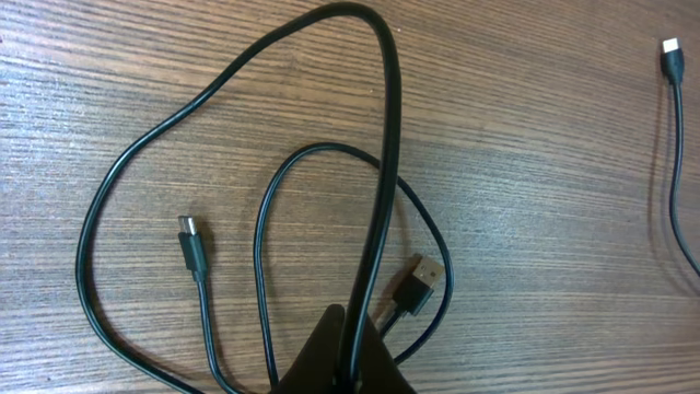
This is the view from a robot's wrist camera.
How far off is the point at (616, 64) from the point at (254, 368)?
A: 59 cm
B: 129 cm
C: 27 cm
C
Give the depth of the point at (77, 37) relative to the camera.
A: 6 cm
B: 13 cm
B
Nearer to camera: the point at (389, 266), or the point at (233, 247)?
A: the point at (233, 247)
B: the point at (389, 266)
A
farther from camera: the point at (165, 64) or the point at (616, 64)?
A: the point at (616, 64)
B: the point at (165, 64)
A
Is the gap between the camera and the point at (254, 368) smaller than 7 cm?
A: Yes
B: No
B
